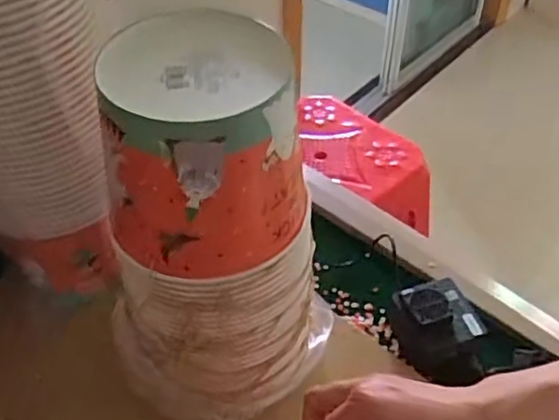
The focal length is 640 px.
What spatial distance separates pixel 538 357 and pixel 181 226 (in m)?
0.405

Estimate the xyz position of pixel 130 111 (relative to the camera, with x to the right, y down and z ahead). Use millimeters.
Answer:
(-90, -59, 391)

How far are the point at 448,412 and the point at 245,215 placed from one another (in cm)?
18.2

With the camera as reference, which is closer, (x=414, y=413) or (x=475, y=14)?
(x=414, y=413)

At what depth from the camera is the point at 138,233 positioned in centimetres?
46.0

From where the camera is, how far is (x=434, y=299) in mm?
643

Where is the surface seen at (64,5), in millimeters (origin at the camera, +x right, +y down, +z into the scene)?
(-157, -150, 475)

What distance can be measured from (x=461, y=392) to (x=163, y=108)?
0.264 meters

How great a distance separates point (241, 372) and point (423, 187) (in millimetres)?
641

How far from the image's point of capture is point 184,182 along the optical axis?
0.410 metres

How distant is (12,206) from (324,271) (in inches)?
13.50

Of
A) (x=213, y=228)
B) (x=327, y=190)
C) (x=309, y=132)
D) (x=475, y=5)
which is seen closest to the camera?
(x=213, y=228)

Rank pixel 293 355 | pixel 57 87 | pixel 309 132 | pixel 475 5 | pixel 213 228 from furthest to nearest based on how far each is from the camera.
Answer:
pixel 475 5 > pixel 309 132 > pixel 293 355 > pixel 57 87 > pixel 213 228

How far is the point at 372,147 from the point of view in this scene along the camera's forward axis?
1139mm

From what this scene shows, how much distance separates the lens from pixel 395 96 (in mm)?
2413

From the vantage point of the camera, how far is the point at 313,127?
46.62 inches

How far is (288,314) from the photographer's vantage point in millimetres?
556

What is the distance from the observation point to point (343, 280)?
737 millimetres

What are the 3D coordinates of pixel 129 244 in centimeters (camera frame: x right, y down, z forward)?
(-10.9, 2.5, 47.0)

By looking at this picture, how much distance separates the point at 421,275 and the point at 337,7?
88.81 inches

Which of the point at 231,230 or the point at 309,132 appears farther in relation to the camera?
the point at 309,132

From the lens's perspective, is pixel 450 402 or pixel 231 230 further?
pixel 231 230

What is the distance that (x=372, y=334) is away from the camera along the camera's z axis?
2.256 ft
